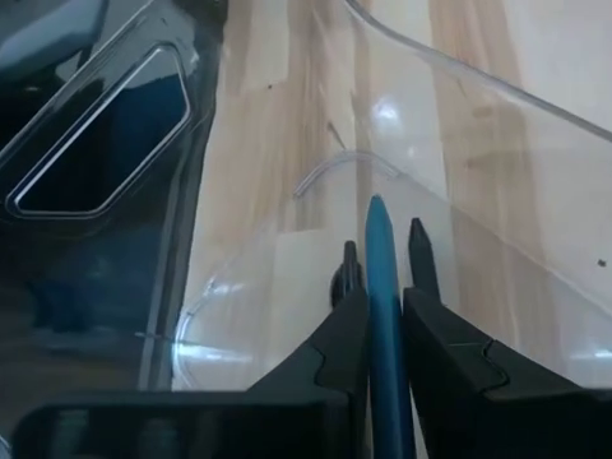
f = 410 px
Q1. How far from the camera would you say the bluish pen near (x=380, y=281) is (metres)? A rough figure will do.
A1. Maybe 0.10 metres.

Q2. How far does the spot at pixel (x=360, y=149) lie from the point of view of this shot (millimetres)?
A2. Roughly 211 millimetres.

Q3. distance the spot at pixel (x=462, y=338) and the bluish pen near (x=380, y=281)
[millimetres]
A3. Close to 32 millimetres.

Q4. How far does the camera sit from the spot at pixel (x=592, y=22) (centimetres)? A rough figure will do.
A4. About 18 centimetres.

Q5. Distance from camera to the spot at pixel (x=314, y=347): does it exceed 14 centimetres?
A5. nope

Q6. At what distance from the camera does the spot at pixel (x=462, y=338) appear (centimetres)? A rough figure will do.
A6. 7 centimetres from the camera.

